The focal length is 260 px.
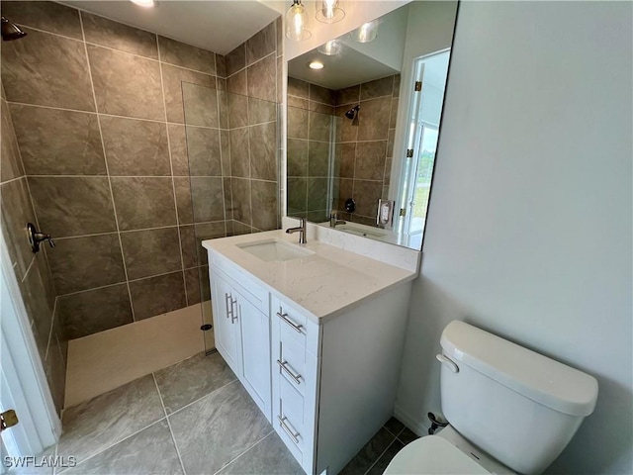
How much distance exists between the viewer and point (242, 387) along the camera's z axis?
1.62m

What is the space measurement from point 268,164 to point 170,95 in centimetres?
98

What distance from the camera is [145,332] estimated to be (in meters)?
2.14

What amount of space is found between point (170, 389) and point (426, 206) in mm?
1803

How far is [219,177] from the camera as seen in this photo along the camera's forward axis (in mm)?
2340

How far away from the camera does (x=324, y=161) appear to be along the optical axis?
1.70 m

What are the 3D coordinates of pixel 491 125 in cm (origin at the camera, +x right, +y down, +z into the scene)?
(64, -41, 94)

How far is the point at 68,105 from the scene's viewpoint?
5.61ft

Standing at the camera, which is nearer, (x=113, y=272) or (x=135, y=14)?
(x=135, y=14)

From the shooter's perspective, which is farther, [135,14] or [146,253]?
[146,253]

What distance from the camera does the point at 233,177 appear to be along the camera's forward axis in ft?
7.80

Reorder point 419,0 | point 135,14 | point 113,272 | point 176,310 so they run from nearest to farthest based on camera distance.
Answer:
point 419,0 < point 135,14 < point 113,272 < point 176,310

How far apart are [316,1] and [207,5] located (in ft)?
2.23

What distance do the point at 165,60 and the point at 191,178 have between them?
89 cm

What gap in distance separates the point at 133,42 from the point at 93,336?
2.25m

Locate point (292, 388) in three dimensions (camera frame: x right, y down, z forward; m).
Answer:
(-0.10, 0.64, 1.10)

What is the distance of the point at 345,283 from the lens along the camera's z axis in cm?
112

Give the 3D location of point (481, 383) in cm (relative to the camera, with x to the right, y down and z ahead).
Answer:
(57, 51, 90)

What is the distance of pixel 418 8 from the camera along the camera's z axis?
108cm

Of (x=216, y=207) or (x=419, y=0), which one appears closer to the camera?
(x=419, y=0)

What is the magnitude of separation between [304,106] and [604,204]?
5.06 feet

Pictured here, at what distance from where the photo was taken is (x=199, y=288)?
2549 millimetres

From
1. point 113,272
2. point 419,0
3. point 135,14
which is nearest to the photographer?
point 419,0
